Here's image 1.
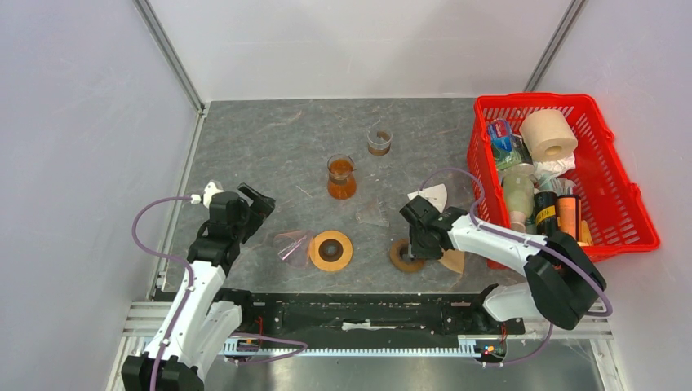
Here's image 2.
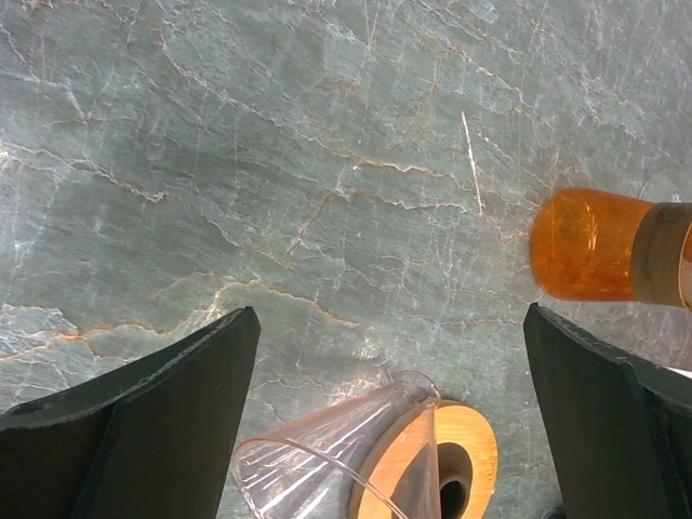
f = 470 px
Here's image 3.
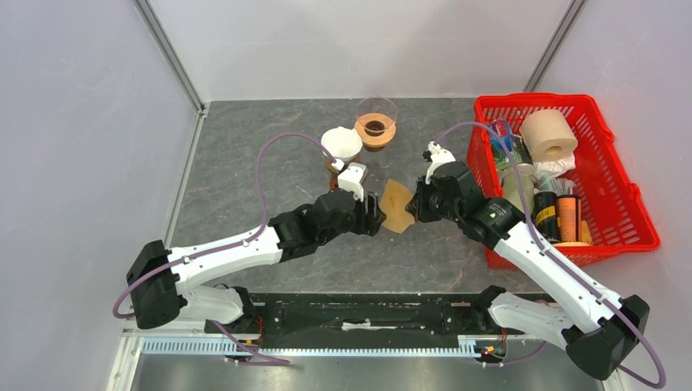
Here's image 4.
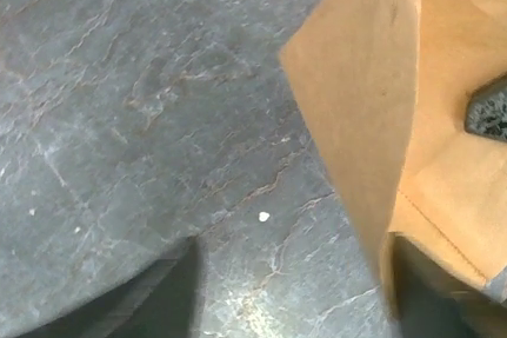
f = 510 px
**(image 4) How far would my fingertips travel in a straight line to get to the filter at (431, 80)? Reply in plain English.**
The distance separating the filter at (431, 80) from the fingertips is 6.5 centimetres.

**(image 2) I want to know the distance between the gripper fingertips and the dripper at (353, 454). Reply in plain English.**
Distance from the claw tips to the dripper at (353, 454) is estimated at 16.6 centimetres.

